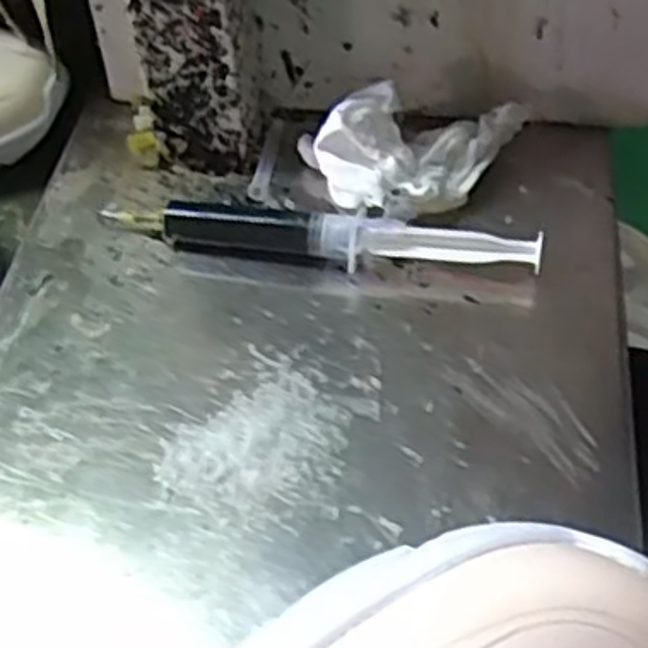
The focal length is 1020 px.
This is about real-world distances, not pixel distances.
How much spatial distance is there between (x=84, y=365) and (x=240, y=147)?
0.12 metres

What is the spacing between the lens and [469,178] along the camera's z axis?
407 mm

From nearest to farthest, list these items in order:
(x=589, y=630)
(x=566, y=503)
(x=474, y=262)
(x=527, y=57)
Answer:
1. (x=589, y=630)
2. (x=566, y=503)
3. (x=474, y=262)
4. (x=527, y=57)

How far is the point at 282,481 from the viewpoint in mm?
331

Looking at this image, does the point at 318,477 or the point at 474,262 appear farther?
the point at 474,262

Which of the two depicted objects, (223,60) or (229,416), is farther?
(223,60)

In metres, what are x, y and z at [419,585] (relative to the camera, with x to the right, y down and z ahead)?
(0.016, 0.043, 0.165)

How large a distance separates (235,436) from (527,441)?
0.10 m

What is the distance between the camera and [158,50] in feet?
1.28

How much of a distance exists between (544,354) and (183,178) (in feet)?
0.56

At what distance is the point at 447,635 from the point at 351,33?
31.5 centimetres

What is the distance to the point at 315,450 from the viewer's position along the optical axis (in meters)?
0.34

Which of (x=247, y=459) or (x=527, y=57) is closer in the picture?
(x=247, y=459)

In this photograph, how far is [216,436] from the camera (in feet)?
1.12

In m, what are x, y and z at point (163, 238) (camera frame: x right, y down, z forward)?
(-0.063, -0.033, 0.404)

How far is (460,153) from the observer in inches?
16.06

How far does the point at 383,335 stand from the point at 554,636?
22.4 cm

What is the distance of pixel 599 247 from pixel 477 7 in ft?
0.35

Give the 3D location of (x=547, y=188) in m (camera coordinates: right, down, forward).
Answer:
(0.093, -0.056, 0.418)

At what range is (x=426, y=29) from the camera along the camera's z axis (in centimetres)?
41.5

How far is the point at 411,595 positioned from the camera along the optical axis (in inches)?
6.47

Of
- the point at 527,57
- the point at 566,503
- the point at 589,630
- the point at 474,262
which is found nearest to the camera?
the point at 589,630

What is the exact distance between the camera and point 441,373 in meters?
0.35
